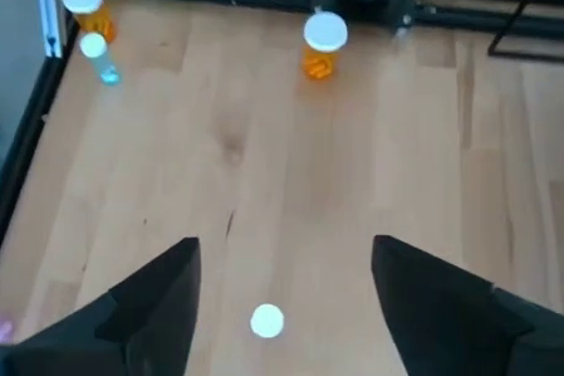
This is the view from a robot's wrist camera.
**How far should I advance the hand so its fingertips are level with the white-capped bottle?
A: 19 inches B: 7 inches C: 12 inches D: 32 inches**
B

